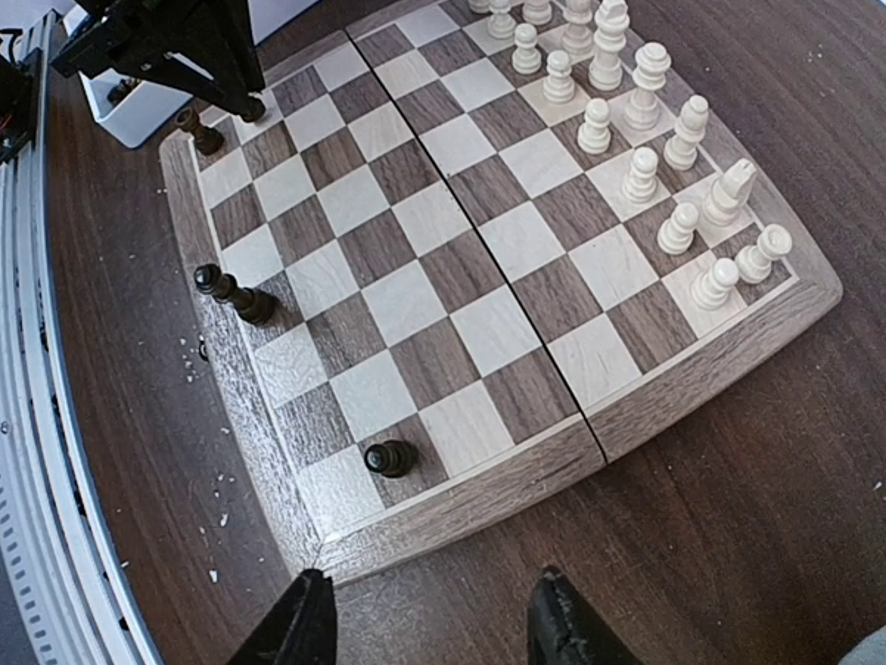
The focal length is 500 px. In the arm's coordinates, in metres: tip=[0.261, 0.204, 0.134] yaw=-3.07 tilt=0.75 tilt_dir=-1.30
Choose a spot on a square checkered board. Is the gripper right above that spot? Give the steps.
Square checkered board: at (400, 335)
Spot straight below the gripper: (477, 539)
Error right in the picture ≈ -0.030 m
Error up in the picture ≈ 0.086 m
Picture right, in the arm's axes = (cos(yaw), sin(yaw)) = (cos(-3.07), sin(-3.07)) = (-0.997, -0.072)
Picture up, in the arm's axes = (-sin(yaw), cos(yaw)) = (0.072, -0.997)
Move = error right × picture right + error up × picture up = -0.030 × (-0.997, -0.072) + 0.086 × (0.072, -0.997) = (0.036, -0.084) m
Target = tip + move = (0.261, 0.204) + (0.036, -0.084) = (0.297, 0.120) m
Length of the move = √(0.036² + (-0.084)²) = 0.091 m
Lined up (within 0.02 m)? 0.091 ≥ 0.02, so no
